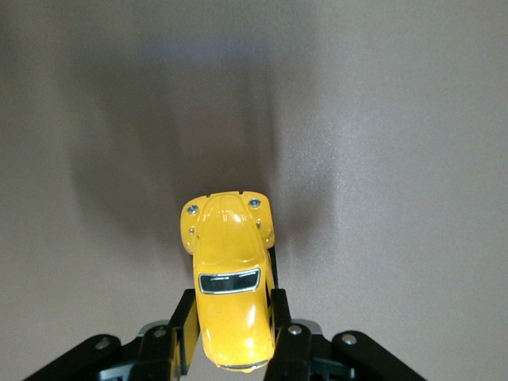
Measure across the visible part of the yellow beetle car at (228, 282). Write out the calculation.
Actual span ~ 3.8 cm
Endpoints: (195, 287), (273, 276)
Apparent span = sqrt((273 - 195)**2 + (287 - 276)**2) = 79 px
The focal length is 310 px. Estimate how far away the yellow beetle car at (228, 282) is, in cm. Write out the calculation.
Depth = focal length * actual span / apparent span = 310 * 3.8 / 79 = 14.9 cm
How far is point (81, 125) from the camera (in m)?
0.159
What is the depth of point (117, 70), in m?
0.152
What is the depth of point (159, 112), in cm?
15.6
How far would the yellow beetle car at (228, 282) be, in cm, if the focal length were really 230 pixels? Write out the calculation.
Depth = focal length * actual span / apparent span = 230 * 3.8 / 79 = 11.1 cm
